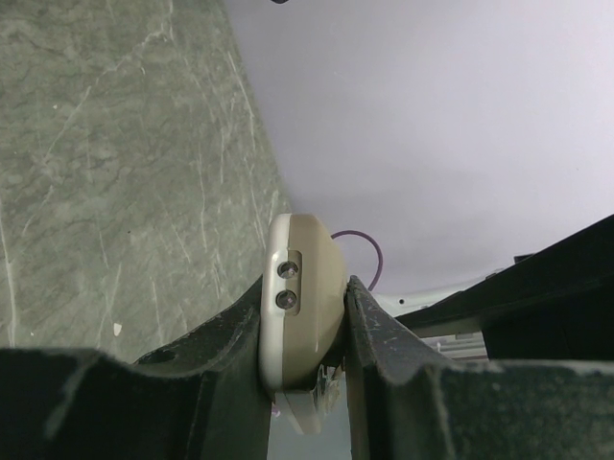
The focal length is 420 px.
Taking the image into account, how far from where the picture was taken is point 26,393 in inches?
1.30

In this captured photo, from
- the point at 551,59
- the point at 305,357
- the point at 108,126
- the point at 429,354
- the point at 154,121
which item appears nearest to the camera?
the point at 429,354

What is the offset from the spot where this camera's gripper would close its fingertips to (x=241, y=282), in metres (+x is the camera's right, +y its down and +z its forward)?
(-0.086, 0.048, 0.385)

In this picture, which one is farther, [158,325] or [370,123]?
[370,123]

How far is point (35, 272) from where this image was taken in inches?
11.51

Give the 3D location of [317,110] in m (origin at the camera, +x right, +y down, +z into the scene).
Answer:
(0.018, -0.199, 0.692)

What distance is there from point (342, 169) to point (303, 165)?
6.9 centimetres

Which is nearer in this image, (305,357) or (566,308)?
(305,357)

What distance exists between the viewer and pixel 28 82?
1.038ft

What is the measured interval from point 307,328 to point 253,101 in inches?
24.80

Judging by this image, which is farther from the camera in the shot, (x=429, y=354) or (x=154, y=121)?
(x=154, y=121)

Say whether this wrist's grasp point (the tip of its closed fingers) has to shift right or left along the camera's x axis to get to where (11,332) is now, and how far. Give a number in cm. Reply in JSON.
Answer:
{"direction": "left", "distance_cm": 18.9}

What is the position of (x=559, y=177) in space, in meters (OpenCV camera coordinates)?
(0.396, -0.082, 0.622)

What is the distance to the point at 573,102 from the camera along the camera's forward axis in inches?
22.89

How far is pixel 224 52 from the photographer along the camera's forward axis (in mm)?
616

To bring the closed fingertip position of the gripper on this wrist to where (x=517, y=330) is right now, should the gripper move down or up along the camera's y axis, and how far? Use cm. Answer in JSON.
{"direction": "down", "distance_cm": 2.9}

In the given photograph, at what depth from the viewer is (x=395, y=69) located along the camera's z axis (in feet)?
2.082

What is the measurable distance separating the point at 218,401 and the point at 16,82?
13.36 inches

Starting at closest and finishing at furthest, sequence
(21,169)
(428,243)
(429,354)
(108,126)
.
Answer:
(429,354) → (21,169) → (108,126) → (428,243)

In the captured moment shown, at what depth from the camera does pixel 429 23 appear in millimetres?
599

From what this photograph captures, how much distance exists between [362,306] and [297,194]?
65.0 cm

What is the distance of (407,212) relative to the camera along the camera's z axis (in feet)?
2.329

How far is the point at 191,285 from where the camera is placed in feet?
1.451

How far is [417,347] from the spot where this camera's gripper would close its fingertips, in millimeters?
70

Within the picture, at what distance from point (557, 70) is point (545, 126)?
0.079 m

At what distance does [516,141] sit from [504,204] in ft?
0.337

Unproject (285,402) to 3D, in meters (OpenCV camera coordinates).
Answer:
(-0.005, 0.045, 0.107)
